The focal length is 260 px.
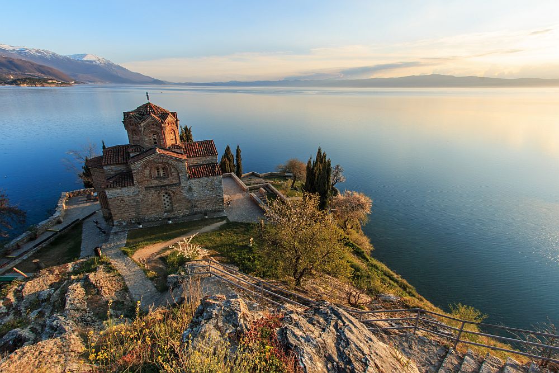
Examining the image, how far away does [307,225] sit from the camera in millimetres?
14359

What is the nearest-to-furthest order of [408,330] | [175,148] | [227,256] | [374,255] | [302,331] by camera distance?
[302,331], [408,330], [227,256], [175,148], [374,255]

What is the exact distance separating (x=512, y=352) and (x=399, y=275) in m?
16.7

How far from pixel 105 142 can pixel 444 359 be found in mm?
67431

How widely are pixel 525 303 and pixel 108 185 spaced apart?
34.2 metres

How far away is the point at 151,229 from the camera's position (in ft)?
66.7

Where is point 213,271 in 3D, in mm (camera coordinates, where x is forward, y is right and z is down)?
(13500, -3486, 4471)

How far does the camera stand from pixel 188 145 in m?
23.1

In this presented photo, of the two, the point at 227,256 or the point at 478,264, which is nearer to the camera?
the point at 227,256

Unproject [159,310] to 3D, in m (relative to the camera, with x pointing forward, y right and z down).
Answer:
(8.65, -4.06, 4.18)

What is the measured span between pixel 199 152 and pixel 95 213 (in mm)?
12364

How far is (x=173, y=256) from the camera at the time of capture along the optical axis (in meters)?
16.3

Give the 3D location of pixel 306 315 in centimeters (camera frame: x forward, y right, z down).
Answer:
(805, 83, 403)

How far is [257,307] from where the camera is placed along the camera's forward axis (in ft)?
30.0

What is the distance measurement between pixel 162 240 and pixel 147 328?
479 inches

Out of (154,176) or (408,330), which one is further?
(154,176)

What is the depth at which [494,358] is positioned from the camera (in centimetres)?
838

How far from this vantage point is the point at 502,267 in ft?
81.8

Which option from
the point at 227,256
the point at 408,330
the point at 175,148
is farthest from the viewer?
the point at 175,148

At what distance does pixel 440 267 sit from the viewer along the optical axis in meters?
24.6

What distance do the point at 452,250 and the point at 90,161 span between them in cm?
3565

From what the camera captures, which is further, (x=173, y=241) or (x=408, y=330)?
(x=173, y=241)

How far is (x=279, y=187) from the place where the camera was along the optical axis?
37812 mm
